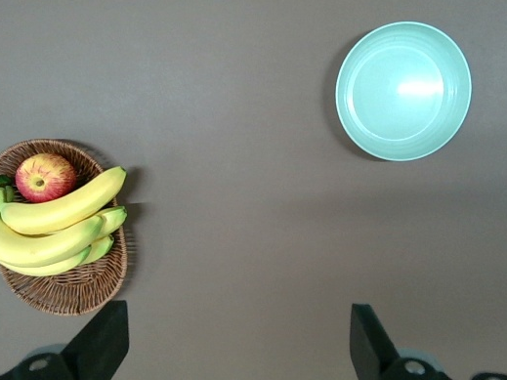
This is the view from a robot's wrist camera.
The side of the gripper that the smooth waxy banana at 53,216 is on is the left.
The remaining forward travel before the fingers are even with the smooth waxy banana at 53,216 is 340 millimeters.
